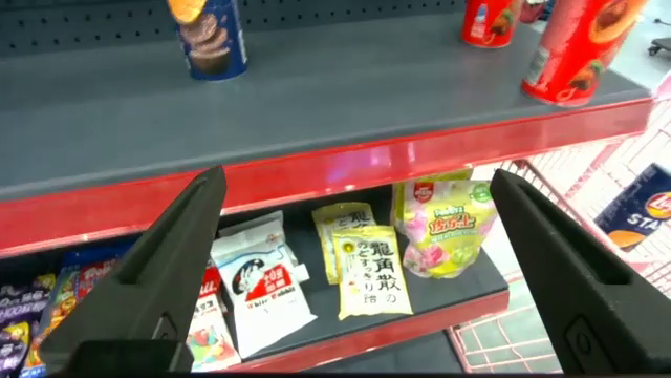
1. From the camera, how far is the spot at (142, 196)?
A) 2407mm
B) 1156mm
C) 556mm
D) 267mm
D
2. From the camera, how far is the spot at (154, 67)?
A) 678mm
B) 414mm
B
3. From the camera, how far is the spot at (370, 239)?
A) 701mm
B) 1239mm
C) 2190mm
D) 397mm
A
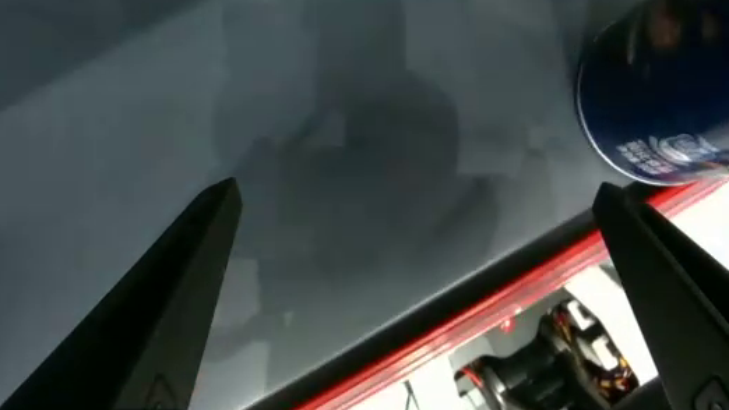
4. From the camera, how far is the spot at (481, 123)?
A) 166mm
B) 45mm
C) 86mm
A
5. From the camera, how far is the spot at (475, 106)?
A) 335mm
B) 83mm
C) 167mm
C
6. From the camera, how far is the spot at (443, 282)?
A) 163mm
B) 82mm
A
